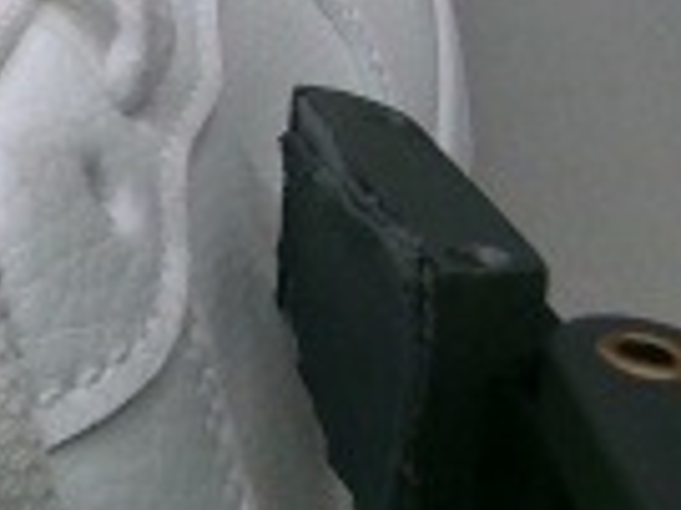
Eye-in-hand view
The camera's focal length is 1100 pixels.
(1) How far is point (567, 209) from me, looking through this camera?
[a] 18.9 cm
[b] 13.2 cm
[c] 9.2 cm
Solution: a
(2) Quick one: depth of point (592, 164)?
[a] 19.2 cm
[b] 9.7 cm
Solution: a
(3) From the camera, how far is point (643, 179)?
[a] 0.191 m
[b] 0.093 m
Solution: a
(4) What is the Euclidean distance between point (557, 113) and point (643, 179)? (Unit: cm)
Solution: 1.7 cm
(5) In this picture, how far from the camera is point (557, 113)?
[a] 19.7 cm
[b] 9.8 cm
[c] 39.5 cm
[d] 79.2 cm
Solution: a
